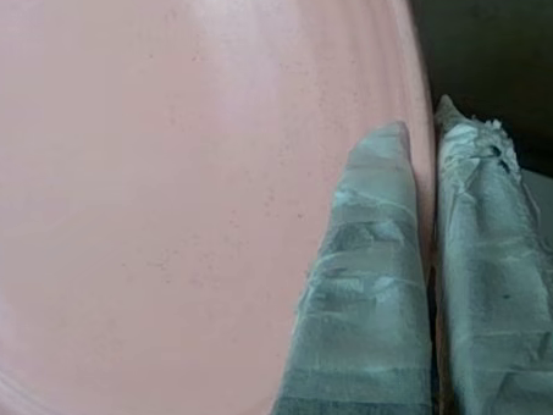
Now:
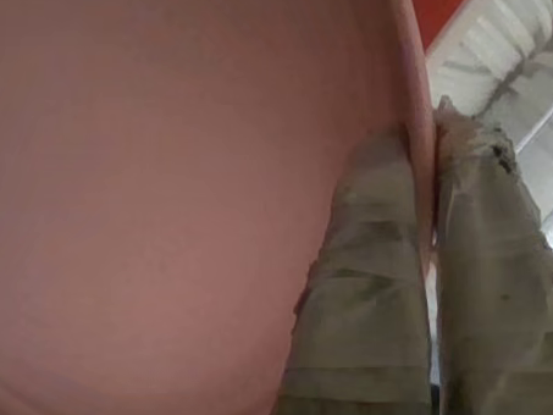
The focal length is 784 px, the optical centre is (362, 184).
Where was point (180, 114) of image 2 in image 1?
out of view
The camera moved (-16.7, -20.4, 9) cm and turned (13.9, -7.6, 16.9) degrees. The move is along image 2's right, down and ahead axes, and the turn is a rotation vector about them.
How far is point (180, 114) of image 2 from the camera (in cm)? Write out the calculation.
Same point in image 1: out of view, so can't triangulate
Depth ~ 17.1 cm
